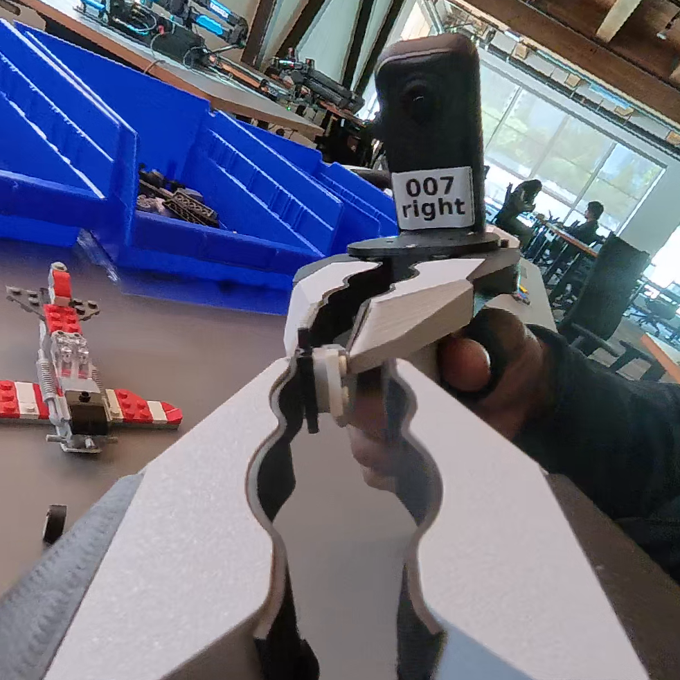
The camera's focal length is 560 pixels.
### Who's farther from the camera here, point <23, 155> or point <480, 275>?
point <23, 155>

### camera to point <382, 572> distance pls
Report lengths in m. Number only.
0.287

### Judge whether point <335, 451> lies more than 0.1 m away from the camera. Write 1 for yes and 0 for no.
1

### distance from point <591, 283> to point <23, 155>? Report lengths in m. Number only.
2.533

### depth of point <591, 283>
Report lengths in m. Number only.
2.605

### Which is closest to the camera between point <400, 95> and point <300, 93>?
point <400, 95>

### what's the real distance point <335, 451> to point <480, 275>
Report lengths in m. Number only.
0.205

